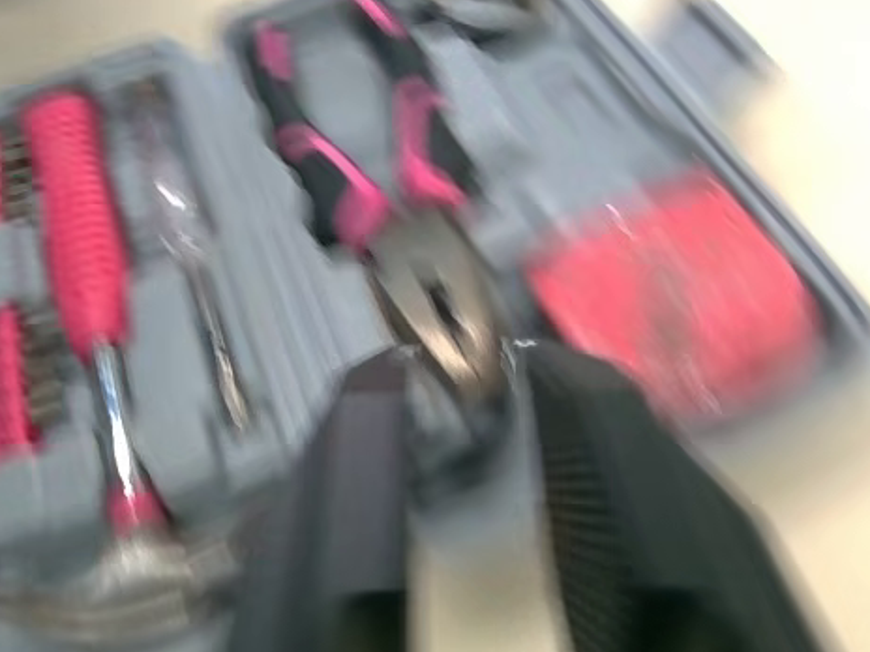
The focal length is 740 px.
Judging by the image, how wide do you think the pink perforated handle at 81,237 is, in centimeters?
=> About 2.3 centimeters
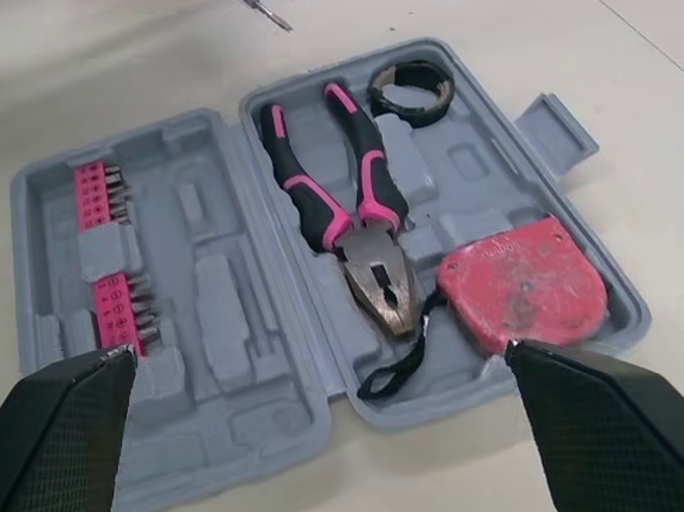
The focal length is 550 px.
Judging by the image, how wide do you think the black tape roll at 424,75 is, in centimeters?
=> About 4.4 centimeters
